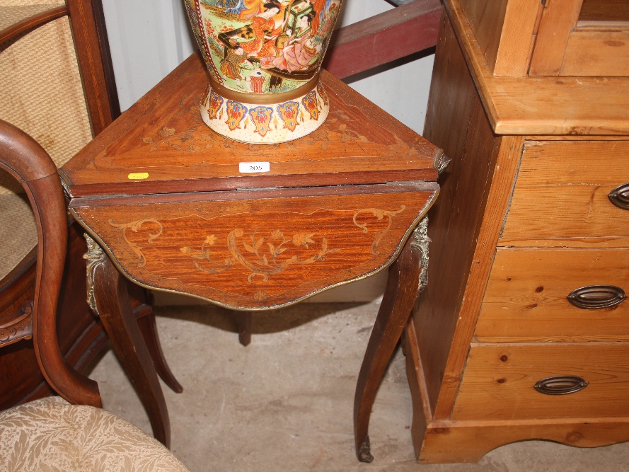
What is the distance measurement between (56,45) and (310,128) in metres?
0.56

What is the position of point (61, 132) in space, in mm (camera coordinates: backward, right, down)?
(-1298, -538, -220)

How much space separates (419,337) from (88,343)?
0.81 m

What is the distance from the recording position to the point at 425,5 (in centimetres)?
133

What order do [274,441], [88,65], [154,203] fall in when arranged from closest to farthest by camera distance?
[154,203] < [88,65] < [274,441]

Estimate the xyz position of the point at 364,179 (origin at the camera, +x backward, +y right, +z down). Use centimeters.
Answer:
(-98, 8, -9)

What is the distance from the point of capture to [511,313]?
3.90 feet

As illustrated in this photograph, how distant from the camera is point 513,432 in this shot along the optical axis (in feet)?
4.72

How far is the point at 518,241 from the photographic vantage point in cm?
107

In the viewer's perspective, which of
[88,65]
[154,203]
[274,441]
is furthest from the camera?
[274,441]

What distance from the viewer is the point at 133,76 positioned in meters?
1.47

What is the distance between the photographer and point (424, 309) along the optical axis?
1.53 metres

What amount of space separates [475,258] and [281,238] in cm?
35

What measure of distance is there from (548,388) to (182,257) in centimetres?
84

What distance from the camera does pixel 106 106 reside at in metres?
1.24

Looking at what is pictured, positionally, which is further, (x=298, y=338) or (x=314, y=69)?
(x=298, y=338)

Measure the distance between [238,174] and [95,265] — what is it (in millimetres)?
301

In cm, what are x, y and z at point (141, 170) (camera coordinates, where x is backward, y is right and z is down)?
(-96, -27, -10)

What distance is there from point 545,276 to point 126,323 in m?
0.77

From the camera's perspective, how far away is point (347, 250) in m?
1.04

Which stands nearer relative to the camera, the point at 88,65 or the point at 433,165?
the point at 433,165

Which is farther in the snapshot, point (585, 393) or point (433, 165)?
point (585, 393)

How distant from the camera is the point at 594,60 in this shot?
0.98 m
